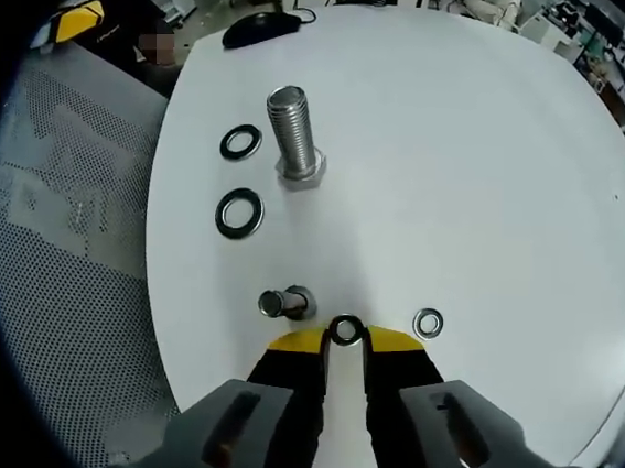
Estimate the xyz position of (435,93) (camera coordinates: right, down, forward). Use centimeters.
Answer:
(11.6, -13.7, 17.2)

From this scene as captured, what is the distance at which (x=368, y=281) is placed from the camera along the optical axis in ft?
0.428

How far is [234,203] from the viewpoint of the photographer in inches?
6.04

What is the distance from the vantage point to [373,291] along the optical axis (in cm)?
12.9

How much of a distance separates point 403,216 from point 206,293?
0.449 feet

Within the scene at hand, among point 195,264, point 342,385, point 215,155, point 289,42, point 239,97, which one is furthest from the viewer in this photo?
point 289,42

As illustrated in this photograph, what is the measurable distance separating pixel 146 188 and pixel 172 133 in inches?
2.43

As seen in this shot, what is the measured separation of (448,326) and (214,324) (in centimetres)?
14.5

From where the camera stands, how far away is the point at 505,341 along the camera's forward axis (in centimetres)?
10.6

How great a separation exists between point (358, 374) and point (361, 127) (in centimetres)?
17.2

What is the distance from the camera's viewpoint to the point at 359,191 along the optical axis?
0.483ft

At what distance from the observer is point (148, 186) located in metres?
0.196

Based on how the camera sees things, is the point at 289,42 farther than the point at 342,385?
Yes

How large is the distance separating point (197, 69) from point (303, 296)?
0.308m

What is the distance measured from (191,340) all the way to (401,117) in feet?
0.756

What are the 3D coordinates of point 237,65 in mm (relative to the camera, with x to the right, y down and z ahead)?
(-95, -196, 212)

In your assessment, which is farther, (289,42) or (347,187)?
(289,42)

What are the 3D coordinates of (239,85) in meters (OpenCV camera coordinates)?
(-0.079, -0.151, 0.197)

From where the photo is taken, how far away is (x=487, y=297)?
4.62 inches

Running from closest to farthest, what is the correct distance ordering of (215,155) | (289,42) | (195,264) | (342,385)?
(342,385) → (195,264) → (215,155) → (289,42)

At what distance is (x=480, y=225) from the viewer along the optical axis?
0.132 m

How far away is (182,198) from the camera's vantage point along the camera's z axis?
0.530ft
